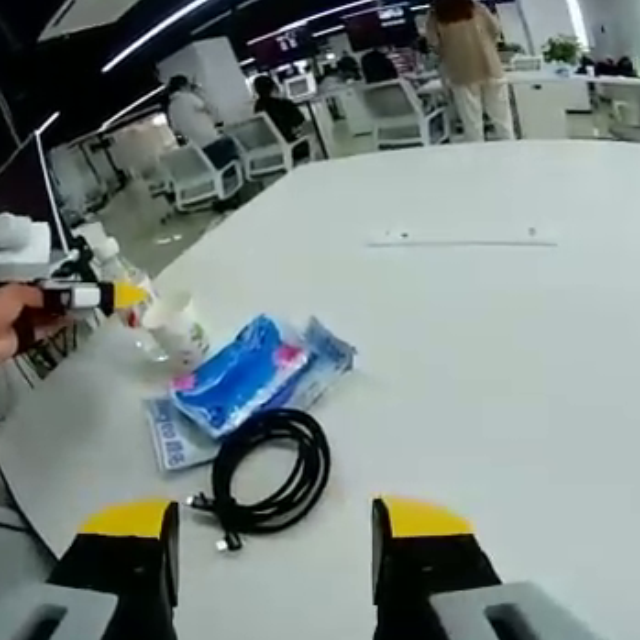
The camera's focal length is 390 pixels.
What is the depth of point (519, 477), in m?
0.21
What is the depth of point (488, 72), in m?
1.71
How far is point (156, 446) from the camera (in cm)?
34.5
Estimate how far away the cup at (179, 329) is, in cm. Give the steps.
Actual size ~ 5.3 cm
Endpoints: (160, 344), (197, 316)
Apparent size = sqrt((197 - 160)**2 + (344 - 316)**2) = 46 px
Depth = focal length * actual size / apparent size = 390 * 5.3 / 46 = 44.9 cm
